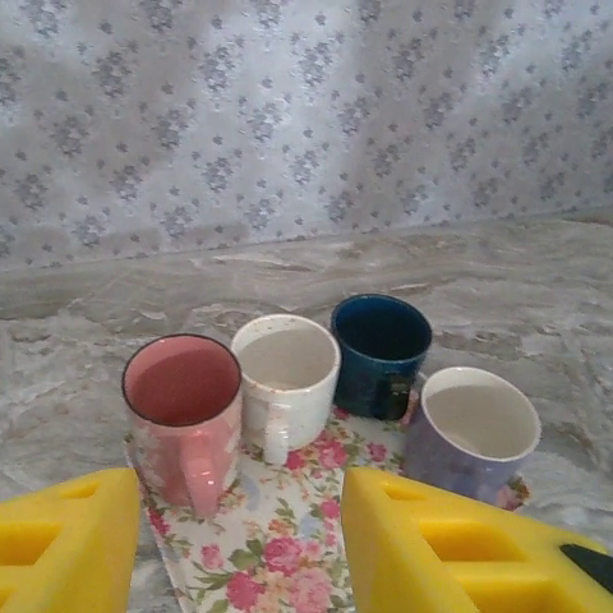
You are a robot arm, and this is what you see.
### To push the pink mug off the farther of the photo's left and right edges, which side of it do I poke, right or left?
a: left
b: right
a

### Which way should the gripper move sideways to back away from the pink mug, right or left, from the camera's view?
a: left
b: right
b

